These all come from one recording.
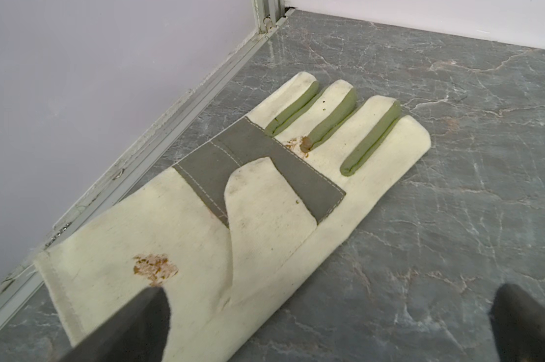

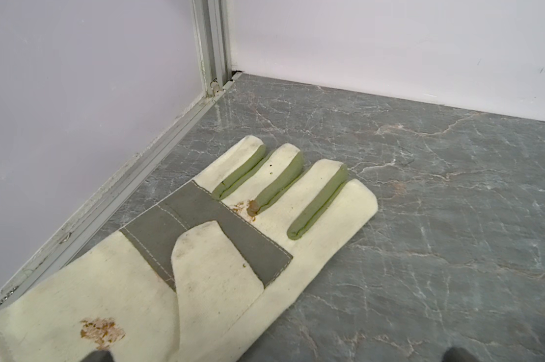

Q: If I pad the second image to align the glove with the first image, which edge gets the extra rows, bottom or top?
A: bottom
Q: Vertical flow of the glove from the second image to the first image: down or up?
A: up
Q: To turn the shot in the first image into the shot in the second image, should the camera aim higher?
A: yes
